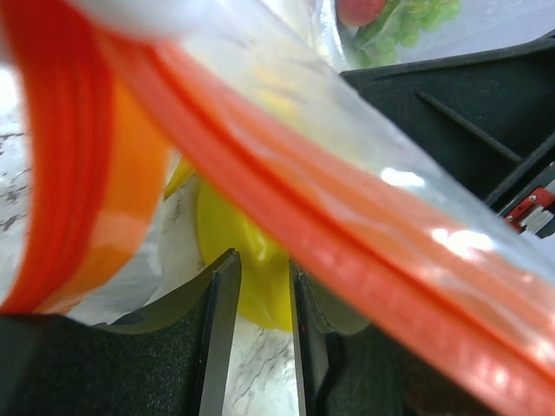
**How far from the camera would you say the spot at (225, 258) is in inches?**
Approximately 5.0 in.

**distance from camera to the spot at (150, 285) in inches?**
Approximately 5.7 in.

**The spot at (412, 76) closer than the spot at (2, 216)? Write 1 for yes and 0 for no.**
0

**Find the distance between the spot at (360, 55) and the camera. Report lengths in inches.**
Approximately 13.4 in.

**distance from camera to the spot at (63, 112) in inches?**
Approximately 5.0 in.

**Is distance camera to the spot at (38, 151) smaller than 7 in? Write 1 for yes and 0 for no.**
1

